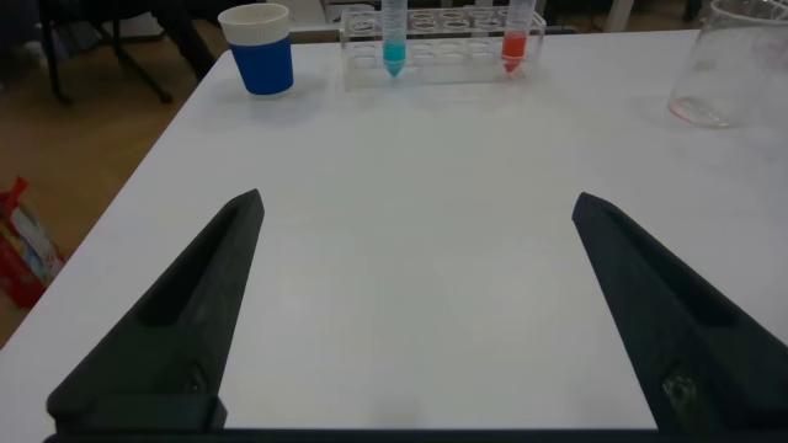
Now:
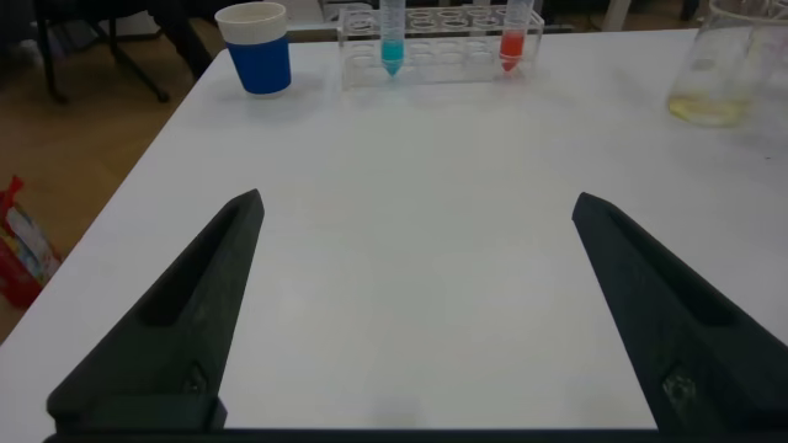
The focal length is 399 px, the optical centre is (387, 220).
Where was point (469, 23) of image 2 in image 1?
[471, 25]
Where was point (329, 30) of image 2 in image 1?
[331, 31]
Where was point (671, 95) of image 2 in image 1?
[674, 96]
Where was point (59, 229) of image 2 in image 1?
[63, 229]
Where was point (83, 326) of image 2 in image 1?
[86, 325]
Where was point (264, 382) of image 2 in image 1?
[265, 381]
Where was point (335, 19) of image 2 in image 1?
[337, 20]
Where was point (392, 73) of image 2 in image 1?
[393, 74]
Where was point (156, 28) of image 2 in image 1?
[160, 30]
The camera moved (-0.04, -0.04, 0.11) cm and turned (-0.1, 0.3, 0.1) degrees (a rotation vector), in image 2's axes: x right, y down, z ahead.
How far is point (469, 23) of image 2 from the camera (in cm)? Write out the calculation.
In image 1: (471, 25)
Lens distortion: small
With the camera's turn undone = (471, 25) rotated by (0.1, -0.3, -0.1) degrees = (469, 24)
Parallax in y = 24 - 23 = 1 px, too small to triangulate
Depth by eye ≈ 50.4 cm
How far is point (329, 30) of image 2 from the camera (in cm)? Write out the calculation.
In image 1: (331, 31)
Lens distortion: small
With the camera's turn undone = (331, 31) rotated by (0.1, -0.3, -0.1) degrees = (328, 30)
Parallax in x = 328 - 329 = -1 px, too small to triangulate
Depth by eye ≈ 195.6 cm
